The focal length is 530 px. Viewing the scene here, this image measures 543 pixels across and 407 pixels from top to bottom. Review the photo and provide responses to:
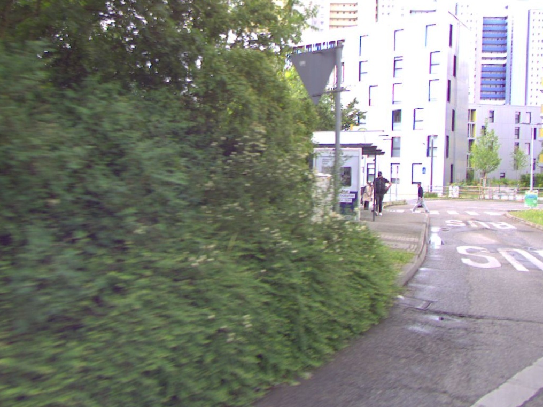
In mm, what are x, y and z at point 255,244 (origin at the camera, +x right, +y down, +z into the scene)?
(-160, 349, 4794)

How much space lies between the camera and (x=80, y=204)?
167 inches

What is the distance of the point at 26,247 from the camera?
3.71 m

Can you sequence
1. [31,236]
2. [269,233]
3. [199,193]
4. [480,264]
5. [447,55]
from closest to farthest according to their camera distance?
1. [31,236]
2. [269,233]
3. [199,193]
4. [480,264]
5. [447,55]

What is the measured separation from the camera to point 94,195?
381cm

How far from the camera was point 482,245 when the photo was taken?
14027mm

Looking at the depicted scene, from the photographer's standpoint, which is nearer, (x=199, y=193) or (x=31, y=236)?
(x=31, y=236)

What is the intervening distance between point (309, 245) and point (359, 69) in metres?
61.2

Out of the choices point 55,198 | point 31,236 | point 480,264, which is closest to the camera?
point 31,236

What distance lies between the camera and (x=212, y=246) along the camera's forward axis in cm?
463

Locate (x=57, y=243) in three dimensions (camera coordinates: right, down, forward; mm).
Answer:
(-1585, 289, 3747)

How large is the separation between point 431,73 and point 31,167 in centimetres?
5972

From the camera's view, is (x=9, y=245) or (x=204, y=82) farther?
(x=204, y=82)

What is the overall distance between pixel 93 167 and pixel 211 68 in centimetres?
332

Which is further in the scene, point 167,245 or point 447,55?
point 447,55

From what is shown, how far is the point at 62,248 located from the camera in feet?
13.0

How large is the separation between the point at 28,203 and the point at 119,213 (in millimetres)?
672

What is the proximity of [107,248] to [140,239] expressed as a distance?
1.14ft

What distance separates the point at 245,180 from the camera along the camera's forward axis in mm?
5018

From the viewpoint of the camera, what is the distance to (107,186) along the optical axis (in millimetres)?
4153

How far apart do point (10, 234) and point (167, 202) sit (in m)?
1.74

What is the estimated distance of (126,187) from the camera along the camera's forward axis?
383 centimetres

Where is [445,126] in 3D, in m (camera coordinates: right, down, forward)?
(17.26, -7.66, 58.29)
